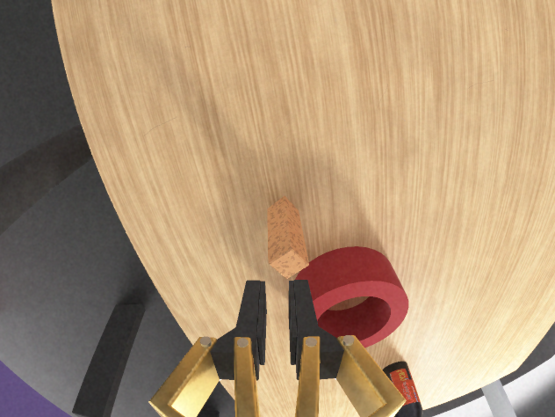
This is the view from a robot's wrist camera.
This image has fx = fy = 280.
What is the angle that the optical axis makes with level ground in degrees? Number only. 60
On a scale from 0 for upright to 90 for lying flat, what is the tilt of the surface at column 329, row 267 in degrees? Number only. 0
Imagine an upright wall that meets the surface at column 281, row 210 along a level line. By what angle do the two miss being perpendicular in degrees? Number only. 90
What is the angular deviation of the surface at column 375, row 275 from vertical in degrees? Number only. 0
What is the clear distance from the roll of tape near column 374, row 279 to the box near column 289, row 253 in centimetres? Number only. 5.4
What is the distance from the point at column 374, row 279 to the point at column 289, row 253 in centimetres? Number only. 9.6
